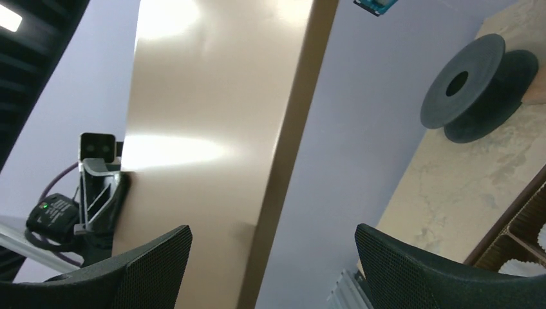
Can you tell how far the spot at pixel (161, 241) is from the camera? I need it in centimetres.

10.9 cm.

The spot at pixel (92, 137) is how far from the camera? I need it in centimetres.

37.6 cm.

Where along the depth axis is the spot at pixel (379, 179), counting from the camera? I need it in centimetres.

73.7 cm.

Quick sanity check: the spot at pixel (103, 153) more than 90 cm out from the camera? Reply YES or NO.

NO.

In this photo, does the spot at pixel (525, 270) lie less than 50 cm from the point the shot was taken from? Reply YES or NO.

YES.

